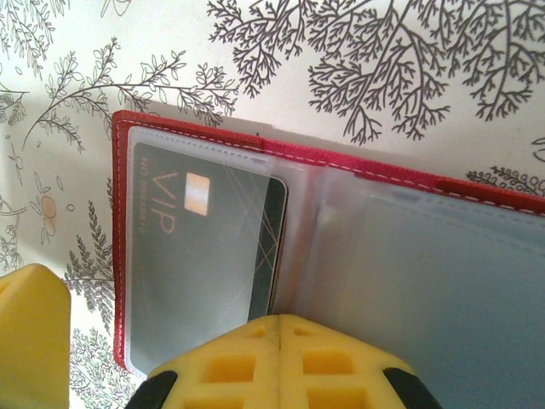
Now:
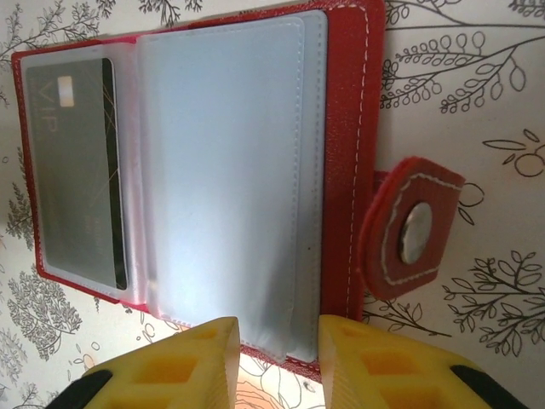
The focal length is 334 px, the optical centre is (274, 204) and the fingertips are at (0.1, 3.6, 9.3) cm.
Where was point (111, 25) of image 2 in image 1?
[258, 109]
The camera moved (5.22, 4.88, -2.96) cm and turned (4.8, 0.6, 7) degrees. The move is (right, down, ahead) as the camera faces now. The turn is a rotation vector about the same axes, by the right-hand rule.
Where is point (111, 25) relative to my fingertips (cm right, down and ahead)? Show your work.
In image 1: (258, 109)
Lens distortion: small
With the camera's turn undone = (258, 109) rotated by (-4.8, -0.6, -7) degrees = (245, 141)
Parallax in x = 245 − 111 = 134 px
Pixels from centre = 245 − 274 = -29 px
Depth = (focal length × move right − pixels from centre × move ahead) / parallax = (334 × 5.22 − (-29) × (-2.96)) / 134 = (1743.48 − 85.84) / 134 = 1657.64 / 134 = 12.4 cm
Right of the camera = (x − centre x) × depth / focal length = (111 − 274) × 12.4 / 334 = -6.1 cm
Down from the camera = (y − centre y) × depth / focal length = (25 − 204) × 12.4 / 334 = -6.6 cm
Offset = (right, down, depth) − fingertips = (-6.1, -6.6, 12.4) − (0.1, 3.6, 9.3) = (-6.2, -10.2, 3.1) cm
Would closing now pinch that exact spot? no
